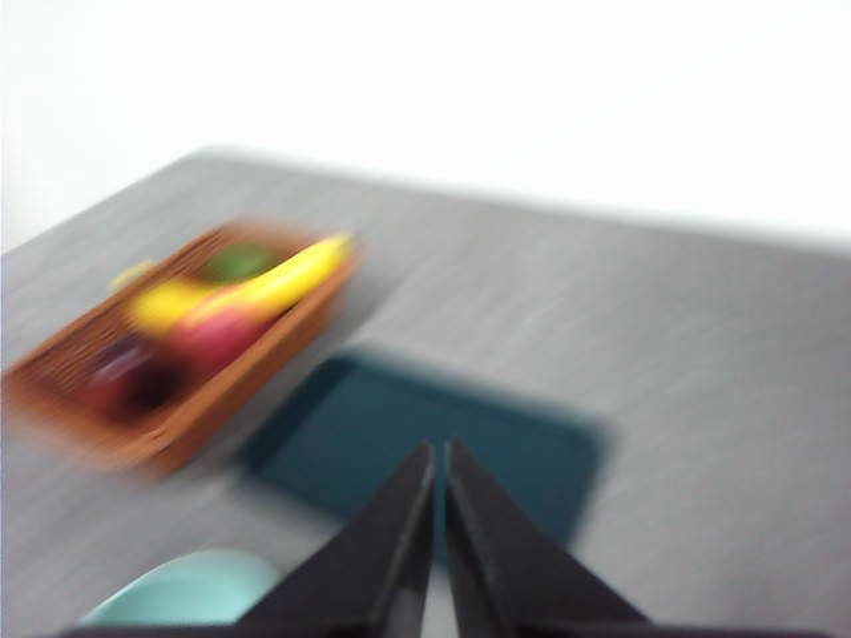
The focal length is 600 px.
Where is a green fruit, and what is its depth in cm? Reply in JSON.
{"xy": [241, 262], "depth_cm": 60.7}
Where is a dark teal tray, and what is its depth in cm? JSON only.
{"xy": [335, 439], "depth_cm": 48.9}
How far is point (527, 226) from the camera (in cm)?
73.9
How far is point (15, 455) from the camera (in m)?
0.504
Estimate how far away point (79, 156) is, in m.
1.001
